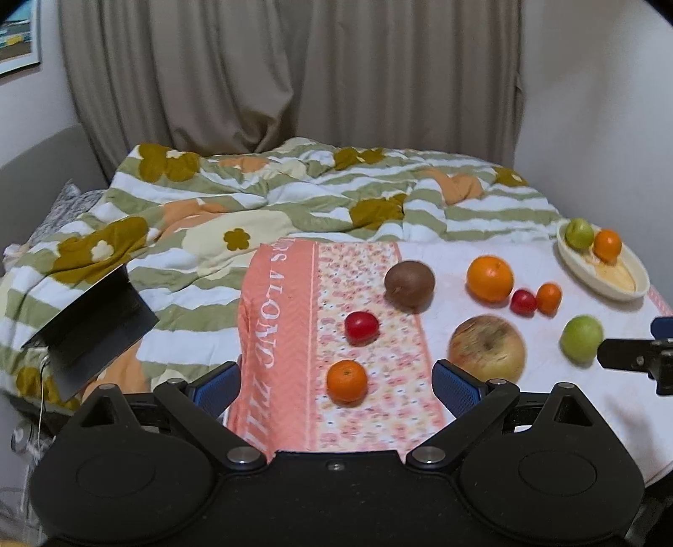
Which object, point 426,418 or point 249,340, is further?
point 249,340

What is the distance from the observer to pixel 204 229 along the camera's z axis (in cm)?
74.0

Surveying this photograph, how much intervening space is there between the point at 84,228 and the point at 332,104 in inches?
45.27

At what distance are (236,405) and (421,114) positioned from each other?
1515mm

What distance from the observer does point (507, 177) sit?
42.39 inches

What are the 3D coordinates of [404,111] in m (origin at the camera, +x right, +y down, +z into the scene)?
(0.320, -0.854, 1.277)

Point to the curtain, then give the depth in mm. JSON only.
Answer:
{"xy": [295, 72], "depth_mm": 1108}

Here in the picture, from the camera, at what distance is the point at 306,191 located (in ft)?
3.00

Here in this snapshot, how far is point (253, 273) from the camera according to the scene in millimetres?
372

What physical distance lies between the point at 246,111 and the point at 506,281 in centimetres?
125.3

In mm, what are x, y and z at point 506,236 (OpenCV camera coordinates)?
(445, -150, 730)

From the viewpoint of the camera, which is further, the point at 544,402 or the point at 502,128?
the point at 502,128

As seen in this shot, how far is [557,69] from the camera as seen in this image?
787 millimetres

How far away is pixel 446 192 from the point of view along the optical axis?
3.007ft

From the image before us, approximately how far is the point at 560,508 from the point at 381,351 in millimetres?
264

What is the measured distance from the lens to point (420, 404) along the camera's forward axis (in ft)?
0.84

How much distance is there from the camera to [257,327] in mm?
312

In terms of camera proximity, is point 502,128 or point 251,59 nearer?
point 251,59
